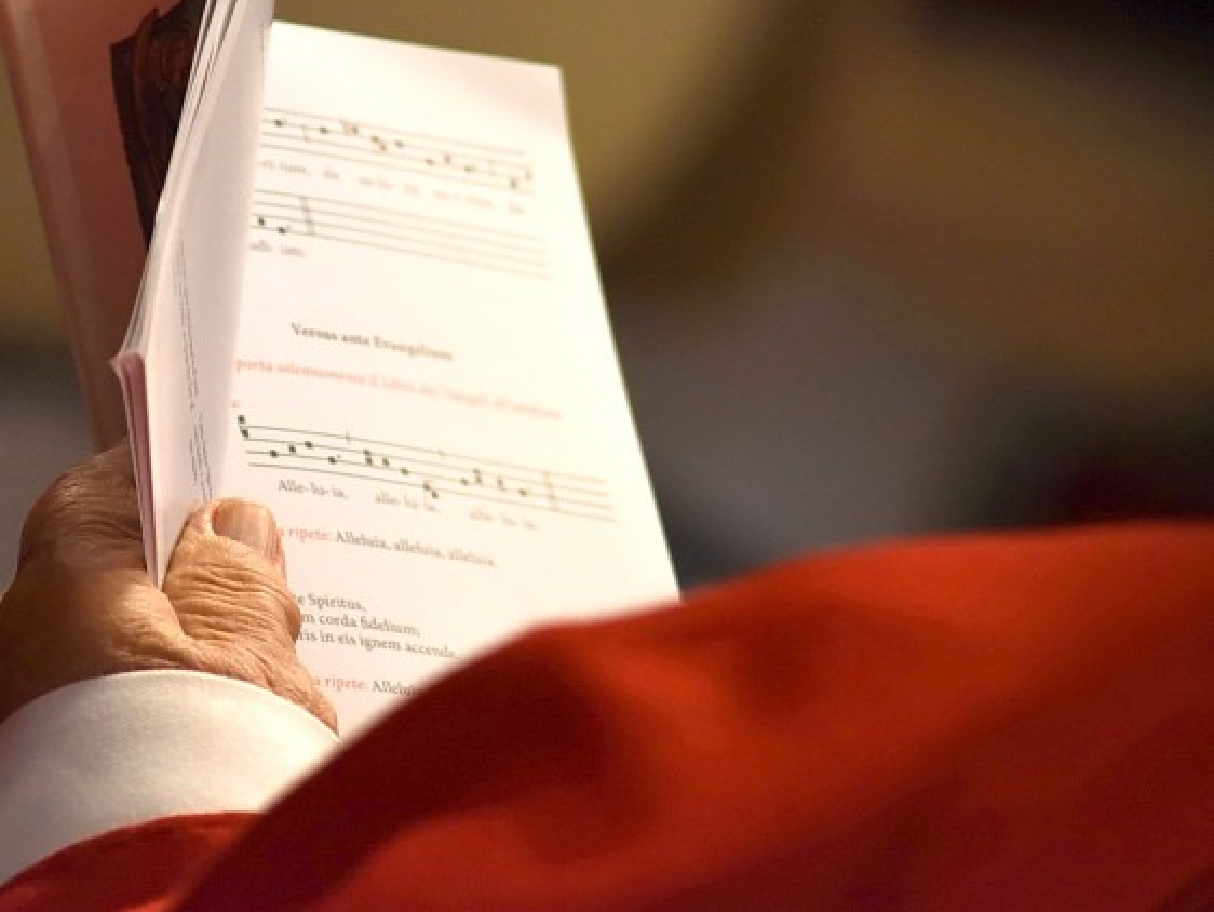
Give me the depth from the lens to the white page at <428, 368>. 797 millimetres.
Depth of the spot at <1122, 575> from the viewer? 460 millimetres.
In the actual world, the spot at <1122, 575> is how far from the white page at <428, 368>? 354 millimetres.
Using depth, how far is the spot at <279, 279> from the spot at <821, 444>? 213 millimetres.
